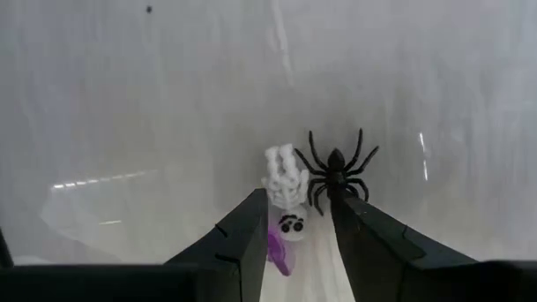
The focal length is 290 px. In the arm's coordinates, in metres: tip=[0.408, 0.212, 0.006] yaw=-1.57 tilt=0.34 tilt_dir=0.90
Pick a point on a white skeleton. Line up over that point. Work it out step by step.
White skeleton: at (286, 179)
Where the gripper would land: (308, 206)
Offset right in the image: about -0.006 m
Offset up in the image: about 0.012 m
Image right, in the arm's axes = (cos(yaw), sin(yaw)) = (cos(-1.57), sin(-1.57)) = (0.001, -1.000)
Image up, in the arm's axes = (-sin(yaw), cos(yaw)) = (1.000, 0.001)
Move = offset right * image right + offset up * image up = -0.006 * (0.001, -1.000) + 0.012 * (1.000, 0.001) = (0.012, 0.006) m
Goal = tip + move = (0.408, 0.212) + (0.012, 0.006) = (0.420, 0.218) m
Length of the move = sqrt(0.012^2 + 0.006^2) = 0.013 m
Lined up already (within 0.02 m)? 0.013 < 0.02, so yes
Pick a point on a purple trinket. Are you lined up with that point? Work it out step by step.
Purple trinket: at (279, 252)
Where the gripper would land: (308, 206)
Offset right in the image: about -0.009 m
Offset up in the image: about -0.017 m
Image right, in the arm's axes = (cos(yaw), sin(yaw)) = (cos(-1.57), sin(-1.57)) = (0.001, -1.000)
Image up, in the arm's axes = (-sin(yaw), cos(yaw)) = (1.000, 0.001)
Move = offset right * image right + offset up * image up = -0.009 * (0.001, -1.000) + (-0.017) * (1.000, 0.001) = (-0.017, 0.009) m
Goal = tip + move = (0.408, 0.212) + (-0.017, 0.009) = (0.391, 0.221) m
Length of the move = sqrt((-0.017)^2 + 0.009^2) = 0.019 m
Lined up (within 0.02 m)? 0.019 < 0.02, so yes
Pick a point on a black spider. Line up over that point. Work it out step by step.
Black spider: at (335, 169)
Where the gripper would land: (308, 206)
Offset right in the image: about 0.010 m
Offset up in the image: about 0.014 m
Image right, in the arm's axes = (cos(yaw), sin(yaw)) = (cos(-1.57), sin(-1.57)) = (0.001, -1.000)
Image up, in the arm's axes = (-sin(yaw), cos(yaw)) = (1.000, 0.001)
Move = offset right * image right + offset up * image up = 0.010 * (0.001, -1.000) + 0.014 * (1.000, 0.001) = (0.014, -0.010) m
Goal = tip + move = (0.408, 0.212) + (0.014, -0.010) = (0.422, 0.202) m
Length of the move = sqrt(0.014^2 + (-0.010)^2) = 0.017 m
Lined up already (within 0.02 m)? 0.017 < 0.02, so yes
